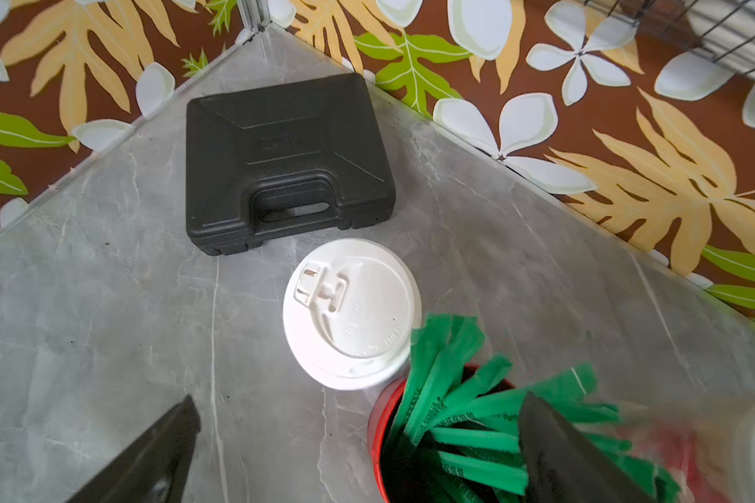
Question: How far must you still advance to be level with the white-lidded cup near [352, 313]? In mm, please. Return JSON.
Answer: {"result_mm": 105}

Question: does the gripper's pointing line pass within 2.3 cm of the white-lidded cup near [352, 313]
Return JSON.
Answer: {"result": false}

